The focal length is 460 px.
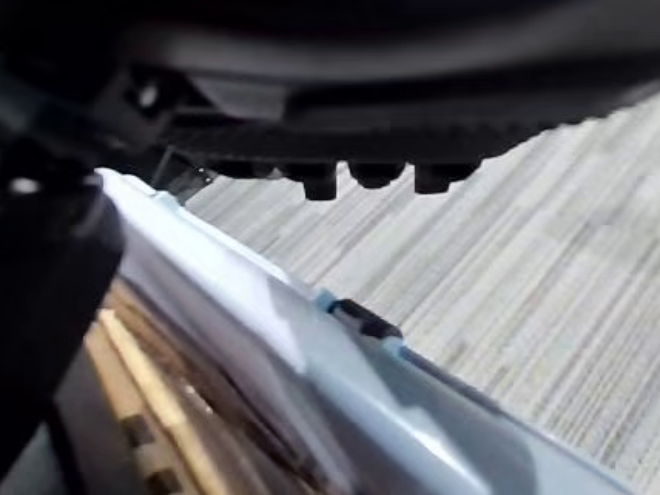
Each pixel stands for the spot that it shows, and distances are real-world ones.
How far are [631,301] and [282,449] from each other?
771 mm

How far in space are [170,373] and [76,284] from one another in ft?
0.134

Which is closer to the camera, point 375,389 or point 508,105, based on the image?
point 508,105

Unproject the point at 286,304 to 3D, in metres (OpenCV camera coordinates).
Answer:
(-0.009, 0.012, 0.100)

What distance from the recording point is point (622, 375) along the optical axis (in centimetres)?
65.5

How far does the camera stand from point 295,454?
0.092 m

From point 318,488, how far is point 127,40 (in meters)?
0.108

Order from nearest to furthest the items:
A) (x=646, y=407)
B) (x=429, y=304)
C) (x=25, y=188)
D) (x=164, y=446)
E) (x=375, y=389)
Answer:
(x=25, y=188) < (x=164, y=446) < (x=375, y=389) < (x=646, y=407) < (x=429, y=304)

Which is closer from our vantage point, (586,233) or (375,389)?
(375,389)

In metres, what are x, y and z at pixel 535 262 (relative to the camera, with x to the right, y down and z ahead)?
(0.335, 0.026, 0.786)

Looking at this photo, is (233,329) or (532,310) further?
(532,310)

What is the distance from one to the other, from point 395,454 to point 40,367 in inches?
2.60

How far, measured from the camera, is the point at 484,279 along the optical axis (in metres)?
0.784

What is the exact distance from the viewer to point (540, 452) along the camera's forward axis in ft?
0.289

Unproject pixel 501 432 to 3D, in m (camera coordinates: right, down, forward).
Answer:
(0.034, 0.036, 0.093)

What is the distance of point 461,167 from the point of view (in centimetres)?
9.8

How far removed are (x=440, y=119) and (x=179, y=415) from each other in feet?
0.212

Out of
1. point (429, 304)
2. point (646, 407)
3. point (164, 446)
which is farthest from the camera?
point (429, 304)

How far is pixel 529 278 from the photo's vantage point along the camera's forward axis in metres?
0.772

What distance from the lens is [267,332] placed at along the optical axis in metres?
0.097

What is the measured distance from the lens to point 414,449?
89 mm

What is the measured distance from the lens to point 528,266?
0.785 meters

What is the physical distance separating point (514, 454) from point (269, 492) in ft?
0.175
